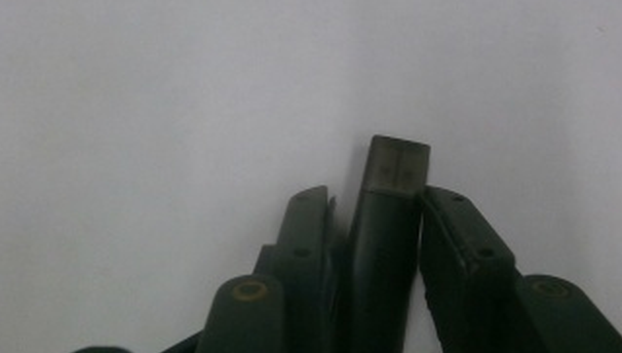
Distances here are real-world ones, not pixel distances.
pixel (513, 139) distance from pixel (211, 12): 3.8 in
pixel (238, 38) range from camera: 5.0 in
pixel (277, 28) depth from viewpoint: 5.1 in
distance camera to pixel (188, 155): 4.6 in
viewer distance to pixel (78, 277): 4.2 in
depth at pixel (211, 12): 5.1 in
distance pixel (238, 38) to pixel (277, 28): 0.5 in
range to pixel (543, 236): 4.3 in
